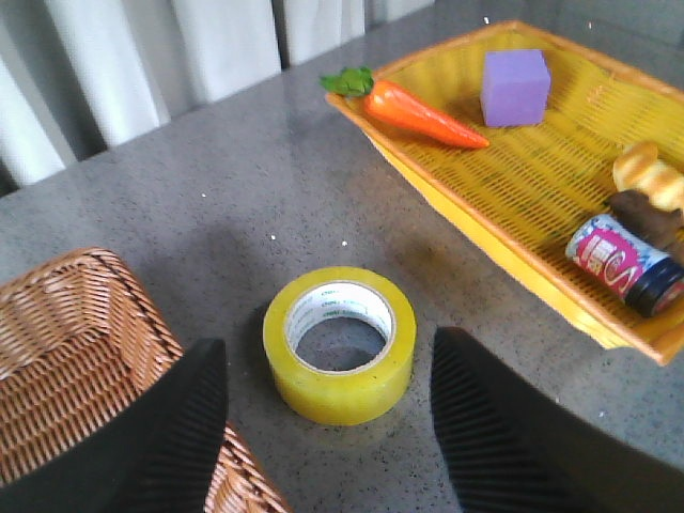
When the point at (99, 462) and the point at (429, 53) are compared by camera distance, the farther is the point at (429, 53).
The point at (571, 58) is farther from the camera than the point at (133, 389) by 17.9 cm.
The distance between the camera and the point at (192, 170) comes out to 59.2 cm.
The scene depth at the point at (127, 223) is 54.4 cm.
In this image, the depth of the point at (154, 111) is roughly 63.7 cm.
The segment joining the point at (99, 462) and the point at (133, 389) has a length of 36.8 cm.
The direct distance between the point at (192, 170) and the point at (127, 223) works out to 9.4 cm.
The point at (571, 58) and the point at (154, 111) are 48.5 cm apart.
